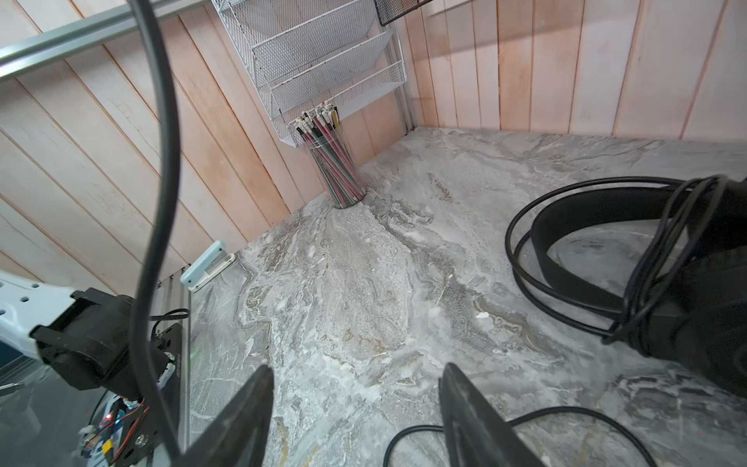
Prompt: If the wrist rolled 180 degrees so the camera is upside down, would the headset located at [662, 316] show up to the right or left of the pencil jar located at [325, 144]?
A) left B) right
Response: A

Prompt: If someone who confuses left with right were asked to point at the object on the right here, which would they point at, the pencil jar located at [325, 144] or the headset located at [662, 316]?
A) the pencil jar B) the headset
Response: A

Prompt: If the headset located at [662, 316] gets picked up only if it is not closer to the camera than the pencil jar located at [325, 144], does the headset located at [662, 316] get picked up?
A) yes B) no
Response: B

